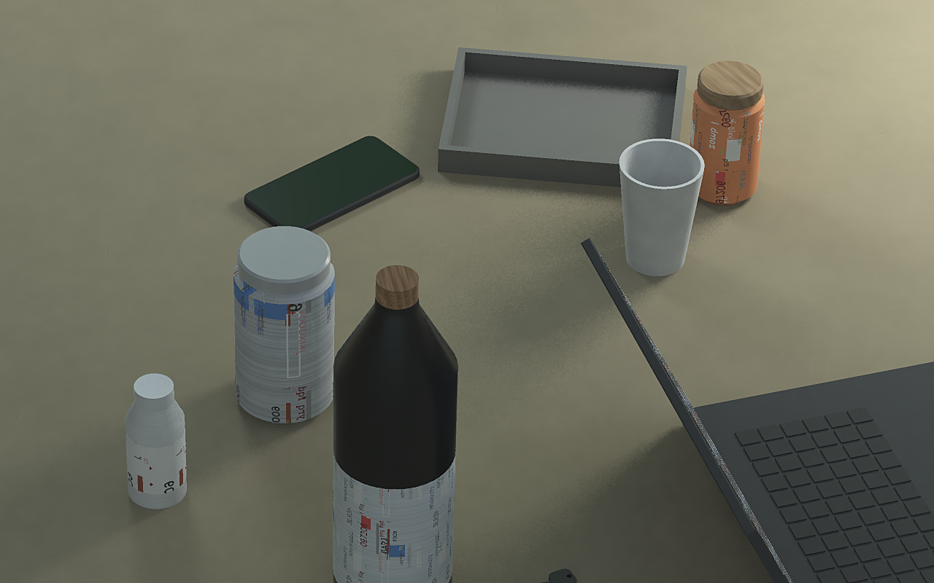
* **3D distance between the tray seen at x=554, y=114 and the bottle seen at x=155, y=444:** 0.62 m
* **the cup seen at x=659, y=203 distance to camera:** 3.04 m
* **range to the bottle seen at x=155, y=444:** 2.82 m
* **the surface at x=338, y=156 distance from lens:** 3.21 m
